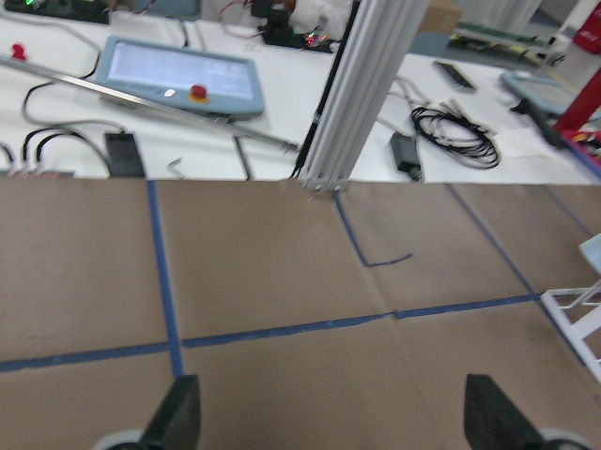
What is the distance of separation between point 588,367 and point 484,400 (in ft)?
1.729

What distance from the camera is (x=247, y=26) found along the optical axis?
114.8cm

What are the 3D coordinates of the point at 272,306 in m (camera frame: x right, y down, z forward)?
(-0.033, 0.086, 0.472)

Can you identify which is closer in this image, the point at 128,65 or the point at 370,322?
the point at 370,322

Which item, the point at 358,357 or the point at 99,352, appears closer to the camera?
the point at 99,352

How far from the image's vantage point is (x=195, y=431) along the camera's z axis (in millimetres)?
140

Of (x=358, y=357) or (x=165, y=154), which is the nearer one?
(x=358, y=357)

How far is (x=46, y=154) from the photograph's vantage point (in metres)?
0.605

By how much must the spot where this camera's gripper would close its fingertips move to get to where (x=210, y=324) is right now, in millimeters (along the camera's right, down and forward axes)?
(-105, 41, 276)

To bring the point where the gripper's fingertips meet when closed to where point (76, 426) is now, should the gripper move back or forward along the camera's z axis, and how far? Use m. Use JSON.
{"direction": "forward", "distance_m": 0.183}

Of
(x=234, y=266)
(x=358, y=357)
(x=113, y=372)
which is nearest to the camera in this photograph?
(x=113, y=372)

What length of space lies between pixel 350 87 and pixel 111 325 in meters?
0.355

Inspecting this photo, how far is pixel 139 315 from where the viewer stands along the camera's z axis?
0.421 m

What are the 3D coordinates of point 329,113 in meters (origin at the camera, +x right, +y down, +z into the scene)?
(0.032, -0.138, 0.530)

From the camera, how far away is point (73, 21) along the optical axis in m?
0.896

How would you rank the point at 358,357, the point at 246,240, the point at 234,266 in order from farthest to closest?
the point at 246,240 > the point at 234,266 > the point at 358,357

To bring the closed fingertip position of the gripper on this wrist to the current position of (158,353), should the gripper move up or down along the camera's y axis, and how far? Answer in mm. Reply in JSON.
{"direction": "down", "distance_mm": 60}

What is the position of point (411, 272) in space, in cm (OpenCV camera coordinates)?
(14.2, 6.0, 56.9)

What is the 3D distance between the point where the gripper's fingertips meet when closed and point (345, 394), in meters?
0.289

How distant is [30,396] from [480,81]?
1405mm

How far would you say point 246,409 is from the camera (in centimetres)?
39.0

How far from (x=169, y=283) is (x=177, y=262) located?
1.11 inches

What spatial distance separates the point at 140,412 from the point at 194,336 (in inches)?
3.27

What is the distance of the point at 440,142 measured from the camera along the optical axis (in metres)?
0.986

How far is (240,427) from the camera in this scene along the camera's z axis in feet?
1.241

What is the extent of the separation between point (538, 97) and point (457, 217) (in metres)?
0.885

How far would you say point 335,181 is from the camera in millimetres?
613
